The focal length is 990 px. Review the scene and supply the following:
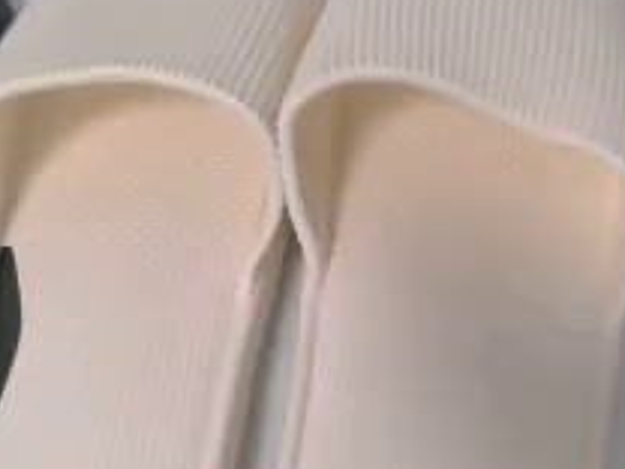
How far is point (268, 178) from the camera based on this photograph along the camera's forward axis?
1.038 feet

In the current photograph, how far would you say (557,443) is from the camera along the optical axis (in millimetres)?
266

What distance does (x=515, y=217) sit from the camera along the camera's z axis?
0.993ft

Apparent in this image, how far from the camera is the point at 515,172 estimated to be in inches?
12.23

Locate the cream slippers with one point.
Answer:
[317,287]

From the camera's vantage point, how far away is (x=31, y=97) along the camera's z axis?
0.34 metres
